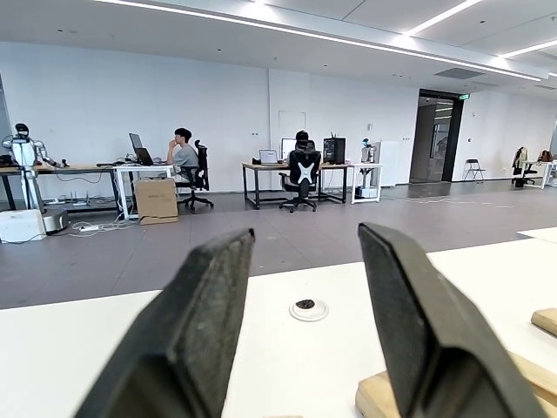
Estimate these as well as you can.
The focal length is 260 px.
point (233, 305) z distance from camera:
8 cm
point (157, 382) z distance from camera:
5 cm
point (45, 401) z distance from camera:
25 cm
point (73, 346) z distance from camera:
32 cm
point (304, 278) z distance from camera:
50 cm
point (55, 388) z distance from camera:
26 cm
